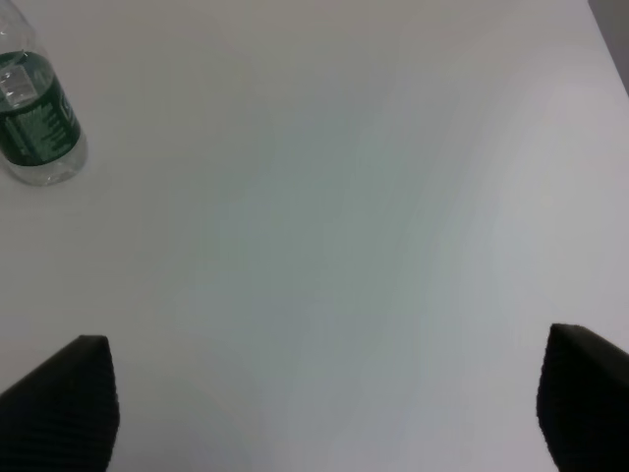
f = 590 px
**Question:** For this image, is the spot at pixel (94, 177) less than 90 cm away from the camera? Yes or no?
**Answer:** yes

**Question:** Estimate the distance from the camera to the spot at pixel (52, 315). Measure in cm.
**Answer:** 35.1 cm

**Question:** between the spot at pixel (585, 54) and the spot at pixel (66, 203) which is further from camera
**Answer:** the spot at pixel (585, 54)

**Question:** So how far away from us is the spot at pixel (383, 408) in this picture? Measure in cm.
**Answer:** 33.1 cm

**Question:** Is it more than 90 cm from the camera to the spot at pixel (354, 275)? Yes or no?
**Answer:** no

**Question:** How far is the spot at pixel (88, 243) from where the picture was taken? Measure in cm.
**Answer:** 37.8 cm

